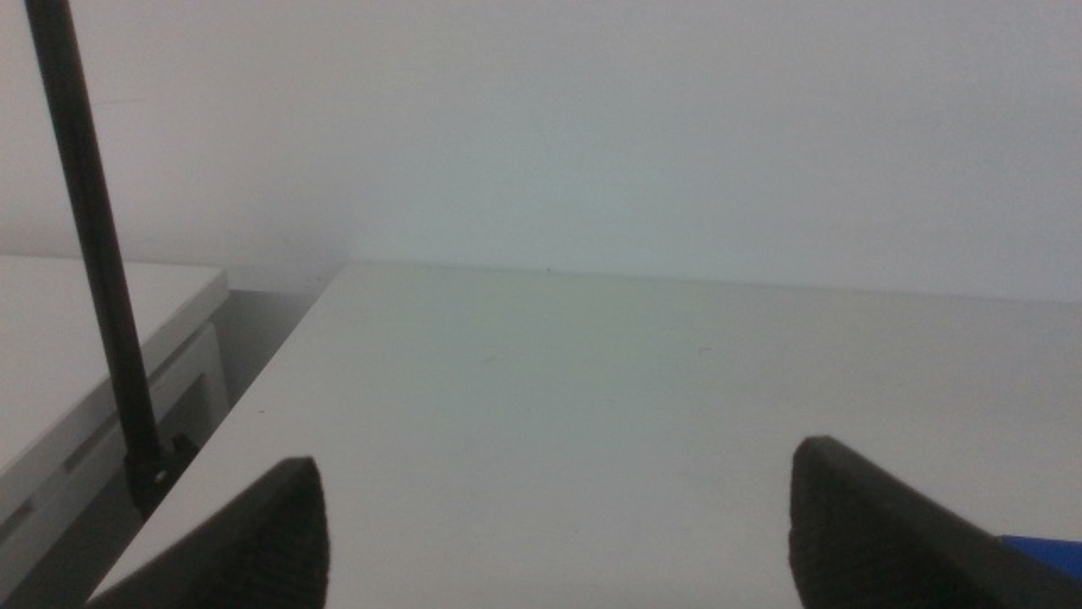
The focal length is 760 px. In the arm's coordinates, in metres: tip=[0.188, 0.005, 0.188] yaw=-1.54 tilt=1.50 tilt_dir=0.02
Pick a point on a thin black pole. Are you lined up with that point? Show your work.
Thin black pole: at (93, 254)
Where the gripper would land, going straight down: below the picture
Error right in the picture ≈ -0.246 m
Error up in the picture ≈ 0.307 m
Picture right, in the arm's axes = (cos(yaw), sin(yaw)) = (cos(-1.54), sin(-1.54)) = (0.031, -1.000)
Picture up, in the arm's axes = (-sin(yaw), cos(yaw)) = (1.000, 0.031)
Move = error right × picture right + error up × picture up = -0.246 × (0.031, -1.000) + 0.307 × (1.000, 0.031) = (0.299, 0.256) m
New position = tip + move = (0.188, 0.005) + (0.299, 0.256) = (0.487, 0.261) m
Length of the move = √(0.299² + 0.256²) = 0.394 m
Lined up (within 0.02 m)? 0.394 ≥ 0.02, so no
